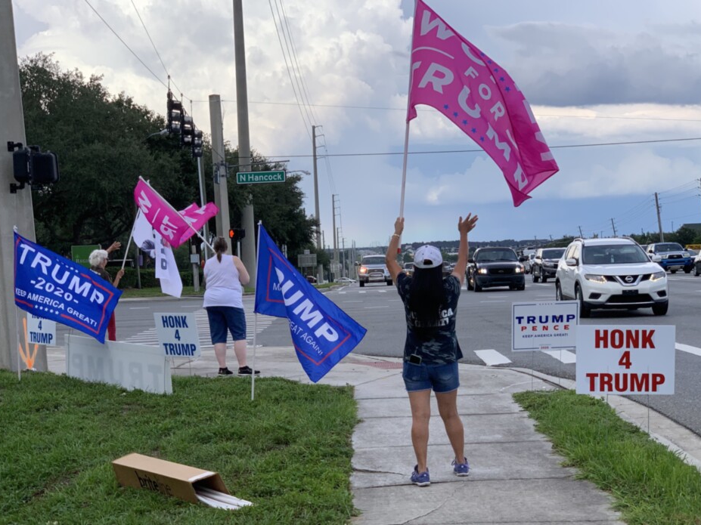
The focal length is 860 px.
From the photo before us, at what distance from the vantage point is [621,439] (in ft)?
21.9

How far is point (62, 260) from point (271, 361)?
4.15 meters

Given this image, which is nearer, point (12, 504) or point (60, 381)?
point (12, 504)

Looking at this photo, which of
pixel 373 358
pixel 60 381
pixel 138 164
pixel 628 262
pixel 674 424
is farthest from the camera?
pixel 138 164

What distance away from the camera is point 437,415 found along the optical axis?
8.22m

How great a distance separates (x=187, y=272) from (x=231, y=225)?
5.20 metres

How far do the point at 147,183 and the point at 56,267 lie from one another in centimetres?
346

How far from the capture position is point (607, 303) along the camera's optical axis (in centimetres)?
1790

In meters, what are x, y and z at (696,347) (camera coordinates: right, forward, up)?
(5.16, 12.85, -1.26)

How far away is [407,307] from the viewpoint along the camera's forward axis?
589cm

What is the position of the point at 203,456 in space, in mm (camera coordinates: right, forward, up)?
(-1106, 6497, -1465)

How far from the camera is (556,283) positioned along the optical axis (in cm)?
2129

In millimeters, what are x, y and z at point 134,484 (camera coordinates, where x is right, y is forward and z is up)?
(-1425, 5680, -1465)

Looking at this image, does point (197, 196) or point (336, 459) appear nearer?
point (336, 459)

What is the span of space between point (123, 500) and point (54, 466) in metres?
1.15

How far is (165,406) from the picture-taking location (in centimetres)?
841

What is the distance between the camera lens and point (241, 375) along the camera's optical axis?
10790 mm

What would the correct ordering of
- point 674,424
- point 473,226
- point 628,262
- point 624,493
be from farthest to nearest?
point 628,262 → point 674,424 → point 473,226 → point 624,493

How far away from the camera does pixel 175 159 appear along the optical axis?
50598 millimetres

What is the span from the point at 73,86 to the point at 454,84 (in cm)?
4209

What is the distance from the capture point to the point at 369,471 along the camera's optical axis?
626 centimetres

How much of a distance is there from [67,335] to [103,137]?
122 ft

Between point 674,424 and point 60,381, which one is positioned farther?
point 60,381
